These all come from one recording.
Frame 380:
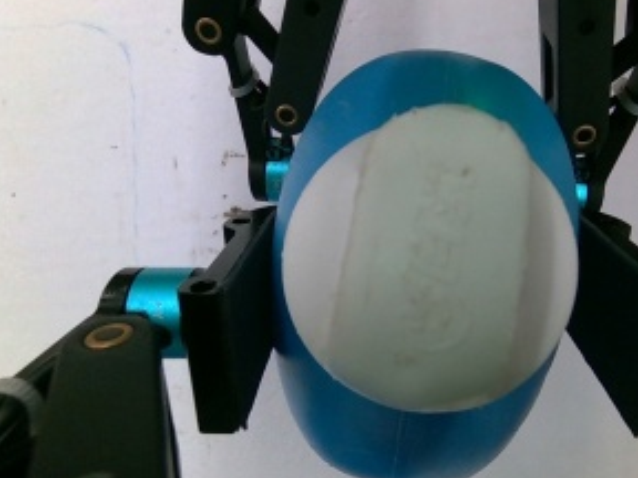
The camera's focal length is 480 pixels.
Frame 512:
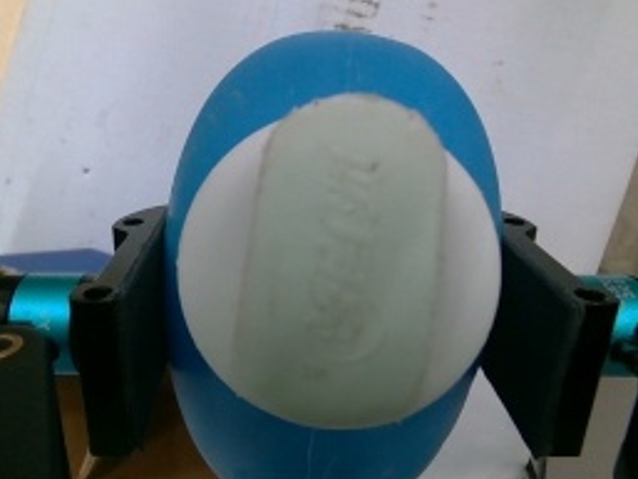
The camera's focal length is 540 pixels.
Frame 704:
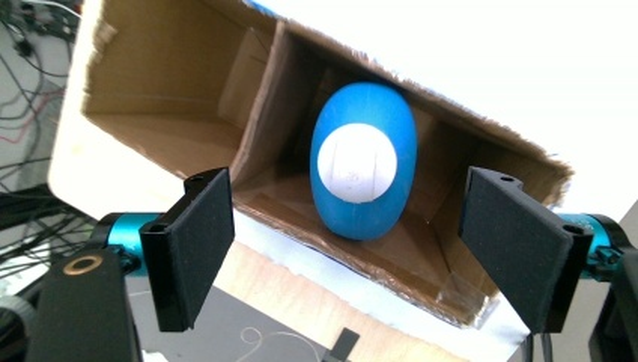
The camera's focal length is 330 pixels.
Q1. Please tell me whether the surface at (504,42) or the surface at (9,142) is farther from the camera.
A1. surface at (9,142)

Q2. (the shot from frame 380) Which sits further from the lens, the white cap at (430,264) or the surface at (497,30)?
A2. surface at (497,30)

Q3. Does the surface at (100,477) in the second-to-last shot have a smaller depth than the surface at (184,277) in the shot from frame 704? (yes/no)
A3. no

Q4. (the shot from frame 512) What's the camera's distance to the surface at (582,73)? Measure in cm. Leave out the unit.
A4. 42.9

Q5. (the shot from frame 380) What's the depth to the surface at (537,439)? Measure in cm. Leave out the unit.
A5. 26.5

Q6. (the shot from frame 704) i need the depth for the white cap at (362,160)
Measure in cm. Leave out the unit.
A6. 13.0

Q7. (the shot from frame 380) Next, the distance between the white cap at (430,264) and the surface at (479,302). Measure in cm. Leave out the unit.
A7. 0.9

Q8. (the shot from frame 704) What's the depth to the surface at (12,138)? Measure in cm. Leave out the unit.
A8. 126.8

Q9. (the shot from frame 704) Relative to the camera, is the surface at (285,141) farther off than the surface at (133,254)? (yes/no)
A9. yes

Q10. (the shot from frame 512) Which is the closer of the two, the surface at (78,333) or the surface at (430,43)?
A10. surface at (78,333)

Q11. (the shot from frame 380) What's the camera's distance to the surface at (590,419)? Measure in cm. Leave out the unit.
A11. 25.9

